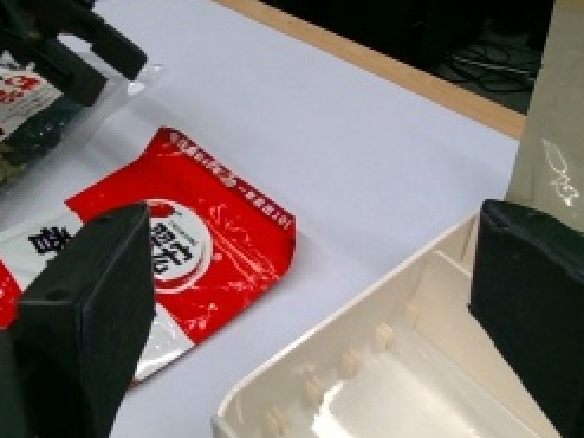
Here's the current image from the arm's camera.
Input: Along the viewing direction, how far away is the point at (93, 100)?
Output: Around 31.3 cm
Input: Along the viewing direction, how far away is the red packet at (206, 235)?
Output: Around 33.8 cm
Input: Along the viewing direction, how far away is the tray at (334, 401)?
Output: Around 26.5 cm
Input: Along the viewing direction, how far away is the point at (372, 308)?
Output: Around 26.2 cm
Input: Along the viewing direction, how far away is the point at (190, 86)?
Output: Around 48.7 cm
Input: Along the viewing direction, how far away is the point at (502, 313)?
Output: Around 9.1 cm
